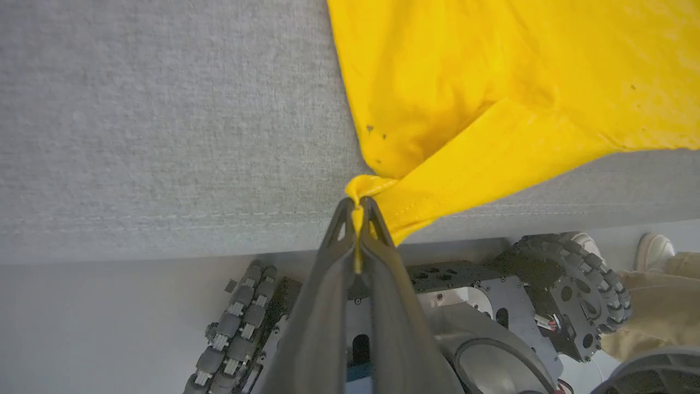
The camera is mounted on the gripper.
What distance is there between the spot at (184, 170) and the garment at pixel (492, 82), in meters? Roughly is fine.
0.15 m

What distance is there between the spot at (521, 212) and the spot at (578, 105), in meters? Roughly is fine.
0.08 m

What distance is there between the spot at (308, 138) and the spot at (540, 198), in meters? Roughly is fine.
0.18 m

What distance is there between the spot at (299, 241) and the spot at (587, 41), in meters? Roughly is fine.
0.20 m

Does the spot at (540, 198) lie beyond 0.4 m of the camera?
No

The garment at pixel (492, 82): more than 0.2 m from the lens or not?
No

